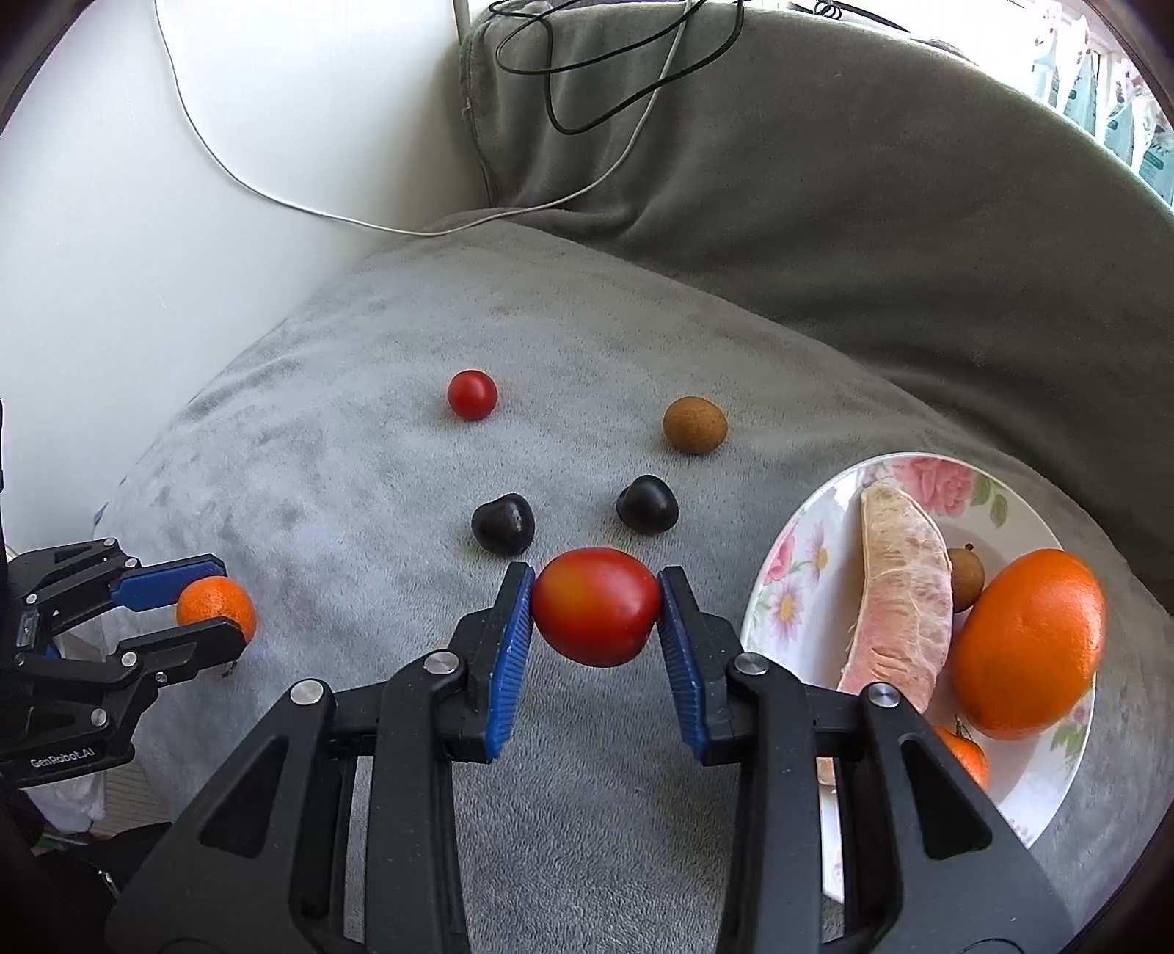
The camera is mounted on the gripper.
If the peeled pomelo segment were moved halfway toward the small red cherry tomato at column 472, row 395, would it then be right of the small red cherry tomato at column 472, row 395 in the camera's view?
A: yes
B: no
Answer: A
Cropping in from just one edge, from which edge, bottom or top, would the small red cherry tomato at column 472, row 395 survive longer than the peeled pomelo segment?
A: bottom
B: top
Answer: A
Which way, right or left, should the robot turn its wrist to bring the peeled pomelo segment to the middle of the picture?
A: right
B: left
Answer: A
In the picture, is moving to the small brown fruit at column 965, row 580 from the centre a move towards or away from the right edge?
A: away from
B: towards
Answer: B
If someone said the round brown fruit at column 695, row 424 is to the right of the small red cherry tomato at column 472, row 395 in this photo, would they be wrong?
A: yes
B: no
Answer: B
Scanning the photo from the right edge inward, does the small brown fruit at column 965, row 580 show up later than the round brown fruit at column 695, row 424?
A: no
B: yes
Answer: A
